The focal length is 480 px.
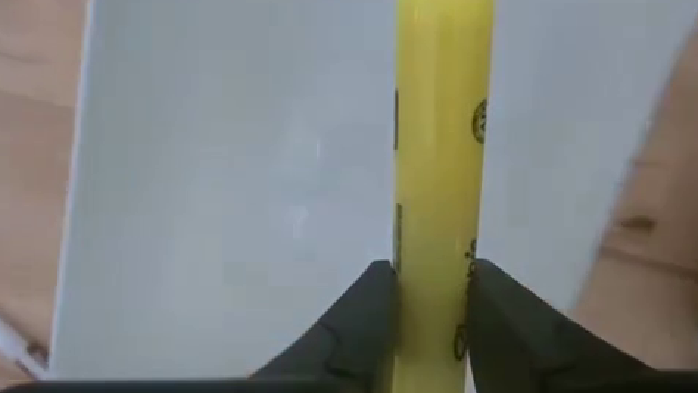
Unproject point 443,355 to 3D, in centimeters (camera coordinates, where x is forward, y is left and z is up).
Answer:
(9.0, -1.8, -3.0)

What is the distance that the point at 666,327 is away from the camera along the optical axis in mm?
187

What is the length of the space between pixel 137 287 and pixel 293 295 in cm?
7.2

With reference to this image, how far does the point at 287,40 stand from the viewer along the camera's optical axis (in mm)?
183

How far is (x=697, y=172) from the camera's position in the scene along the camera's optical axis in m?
0.17

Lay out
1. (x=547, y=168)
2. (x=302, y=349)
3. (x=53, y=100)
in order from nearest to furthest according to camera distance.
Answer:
(x=302, y=349), (x=547, y=168), (x=53, y=100)

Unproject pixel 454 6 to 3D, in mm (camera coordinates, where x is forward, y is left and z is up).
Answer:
(72, -16, 29)

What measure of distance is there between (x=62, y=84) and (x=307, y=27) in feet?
0.34

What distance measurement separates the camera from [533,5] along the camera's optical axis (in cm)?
16.6

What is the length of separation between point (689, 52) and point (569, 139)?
5.0 centimetres

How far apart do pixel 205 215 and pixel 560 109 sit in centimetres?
14.9

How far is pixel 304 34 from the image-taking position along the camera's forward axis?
18.1cm

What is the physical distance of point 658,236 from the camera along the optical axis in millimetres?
179

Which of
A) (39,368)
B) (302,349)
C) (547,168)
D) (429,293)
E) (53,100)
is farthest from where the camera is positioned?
(39,368)

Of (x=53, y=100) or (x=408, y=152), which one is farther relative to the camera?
(x=53, y=100)

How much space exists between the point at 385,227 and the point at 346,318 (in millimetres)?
122

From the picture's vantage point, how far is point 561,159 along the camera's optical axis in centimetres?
17.7

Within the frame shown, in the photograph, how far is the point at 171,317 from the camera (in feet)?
0.73

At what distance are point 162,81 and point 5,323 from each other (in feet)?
0.47

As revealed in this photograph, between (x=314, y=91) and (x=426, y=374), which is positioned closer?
(x=426, y=374)

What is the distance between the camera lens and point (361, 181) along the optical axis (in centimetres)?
19.2

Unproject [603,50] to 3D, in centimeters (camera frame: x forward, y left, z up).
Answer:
(16.5, -9.2, 5.3)

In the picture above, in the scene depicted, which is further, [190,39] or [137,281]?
[137,281]
